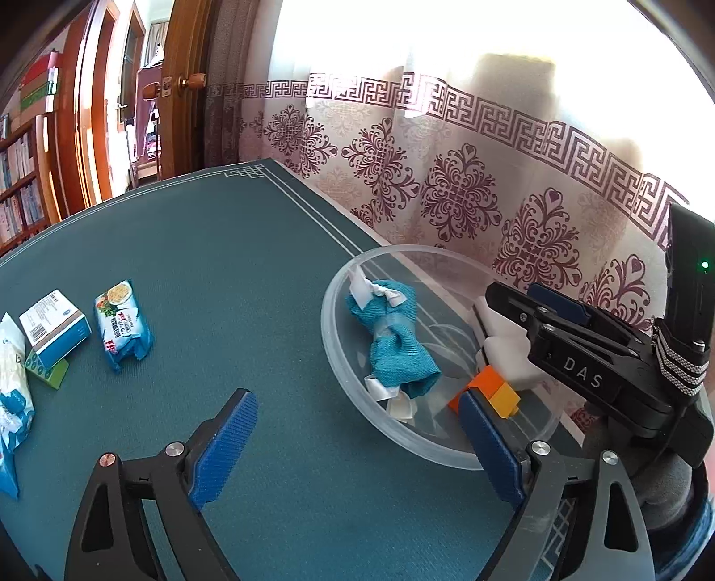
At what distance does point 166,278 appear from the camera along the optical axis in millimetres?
227

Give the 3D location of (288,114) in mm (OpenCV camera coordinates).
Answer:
(-179, -502, 540)

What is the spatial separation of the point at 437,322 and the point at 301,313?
0.126m

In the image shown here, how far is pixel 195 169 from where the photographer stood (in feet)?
2.538

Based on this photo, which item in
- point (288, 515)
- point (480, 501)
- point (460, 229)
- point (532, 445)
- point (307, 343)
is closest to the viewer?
point (532, 445)

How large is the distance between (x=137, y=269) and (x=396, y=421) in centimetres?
29.6

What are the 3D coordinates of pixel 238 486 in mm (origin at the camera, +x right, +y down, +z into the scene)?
(-72, 102, 129)

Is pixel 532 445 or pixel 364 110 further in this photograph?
pixel 364 110

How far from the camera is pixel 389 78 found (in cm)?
32.3

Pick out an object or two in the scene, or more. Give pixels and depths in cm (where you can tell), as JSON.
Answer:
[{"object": "small blue-white box", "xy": [56, 329]}, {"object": "rolled teal cloth", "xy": [395, 340], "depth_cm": 18.5}, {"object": "orange-and-yellow toy brick", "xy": [494, 393]}, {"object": "clear plastic bowl", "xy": [339, 353]}]

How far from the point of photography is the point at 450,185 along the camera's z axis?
329mm

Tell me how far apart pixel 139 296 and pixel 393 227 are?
0.301m

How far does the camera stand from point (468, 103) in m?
0.246

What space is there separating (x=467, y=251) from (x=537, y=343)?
0.278 meters

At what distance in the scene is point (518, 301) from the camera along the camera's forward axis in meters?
0.149

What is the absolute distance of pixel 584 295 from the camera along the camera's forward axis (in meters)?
0.219

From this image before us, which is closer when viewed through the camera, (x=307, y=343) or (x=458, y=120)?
(x=307, y=343)

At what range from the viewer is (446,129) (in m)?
0.273
